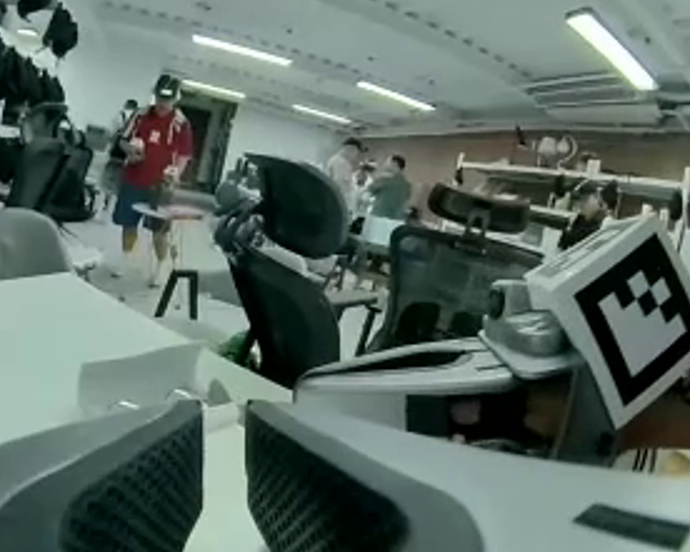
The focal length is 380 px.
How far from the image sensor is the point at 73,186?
7.974ft

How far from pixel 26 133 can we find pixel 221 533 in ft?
3.956

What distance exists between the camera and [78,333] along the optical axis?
1.528 ft

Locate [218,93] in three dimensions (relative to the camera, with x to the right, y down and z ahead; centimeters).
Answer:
(-142.8, -219.4, 400.8)

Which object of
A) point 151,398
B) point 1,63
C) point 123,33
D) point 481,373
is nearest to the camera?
point 481,373

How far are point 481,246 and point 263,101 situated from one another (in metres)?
3.928

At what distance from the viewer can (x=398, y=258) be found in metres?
1.429

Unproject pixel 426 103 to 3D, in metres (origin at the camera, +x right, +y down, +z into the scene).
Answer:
(1.079, -2.065, 4.493)

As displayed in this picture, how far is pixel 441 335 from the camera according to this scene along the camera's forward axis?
1.491m

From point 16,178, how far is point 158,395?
3.081 feet

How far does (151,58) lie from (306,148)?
2283mm

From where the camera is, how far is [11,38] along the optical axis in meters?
0.990

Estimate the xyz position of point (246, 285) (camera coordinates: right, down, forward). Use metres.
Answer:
(-0.233, 0.028, 0.894)

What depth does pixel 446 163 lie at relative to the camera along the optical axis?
15.669ft

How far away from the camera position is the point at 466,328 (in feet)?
4.759

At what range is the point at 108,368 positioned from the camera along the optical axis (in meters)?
0.361

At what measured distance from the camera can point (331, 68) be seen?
4.226 meters

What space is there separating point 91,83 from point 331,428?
5089mm

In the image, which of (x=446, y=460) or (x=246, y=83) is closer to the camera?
(x=446, y=460)

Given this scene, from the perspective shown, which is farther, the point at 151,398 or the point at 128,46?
the point at 128,46

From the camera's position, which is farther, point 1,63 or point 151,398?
point 1,63

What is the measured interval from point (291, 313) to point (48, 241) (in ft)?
2.661

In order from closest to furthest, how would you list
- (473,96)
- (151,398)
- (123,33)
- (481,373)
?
(481,373), (151,398), (123,33), (473,96)
